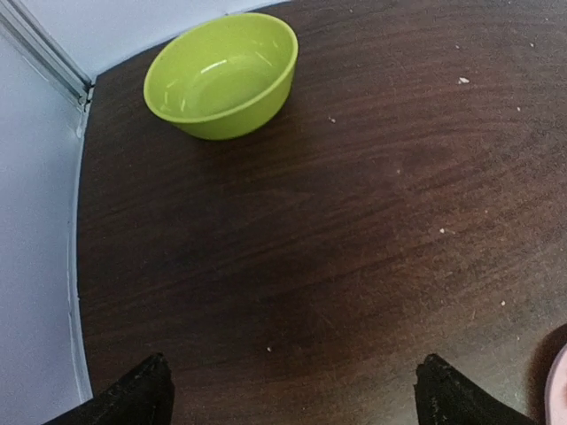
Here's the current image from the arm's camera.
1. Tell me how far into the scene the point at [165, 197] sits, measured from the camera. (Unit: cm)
21.1 cm.
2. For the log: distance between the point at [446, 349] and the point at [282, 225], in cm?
13.0 cm.
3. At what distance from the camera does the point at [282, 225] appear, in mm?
191 mm.
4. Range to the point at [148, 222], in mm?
206 mm.
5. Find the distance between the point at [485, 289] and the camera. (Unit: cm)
15.8 cm.
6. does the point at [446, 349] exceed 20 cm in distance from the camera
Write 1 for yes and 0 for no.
0
